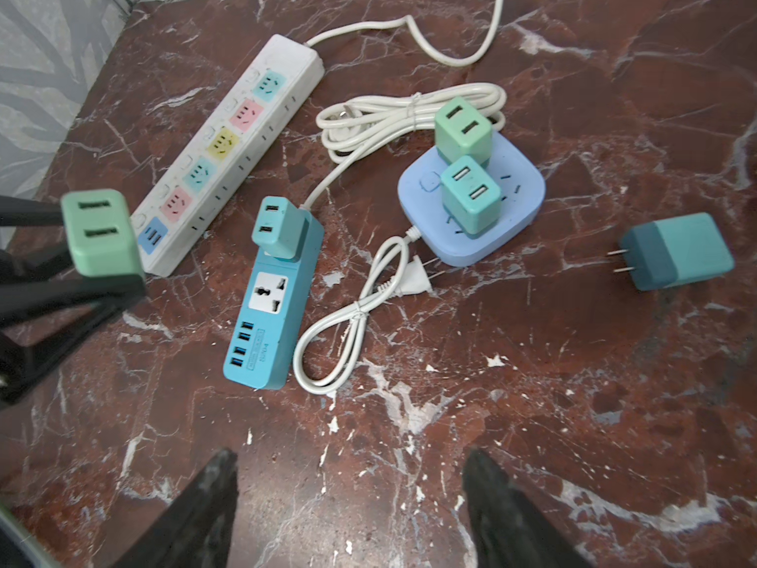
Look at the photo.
Q1. Drawing a vertical divider line midway between the dark teal adapter at pixel (674, 250) and the white power strip at pixel (233, 145), which side of it is the dark teal adapter at pixel (674, 250) on, right or left?
(A) right (B) left
A1. (A) right

Q2. From the camera's view, which of the two is not the rightmost: the teal plug or the dark teal adapter at pixel (674, 250)?
(A) the teal plug (B) the dark teal adapter
A2. (A) the teal plug

Q3. With the origin at the white power strip at pixel (233, 145) and x increasing to the right in the image, is the light green adapter at pixel (461, 129)'s x coordinate positive or negative?
(A) negative (B) positive
A3. (B) positive

Q4. If the camera were rotated 180 degrees about its viewing axis, would the pale blue socket block at pixel (515, 202) appear to the right of the gripper?
(A) yes (B) no
A4. (B) no

Q5. If a lamp at the camera lit two equally pale objects, which would get more light, the white power strip at pixel (233, 145) or the light green adapter at pixel (461, 129)?
(A) the light green adapter (B) the white power strip
A5. (A) the light green adapter

Q6. In the camera image, is it false that the teal plug isn't on the pale blue socket block at pixel (515, 202)'s right?
(A) yes (B) no
A6. (B) no

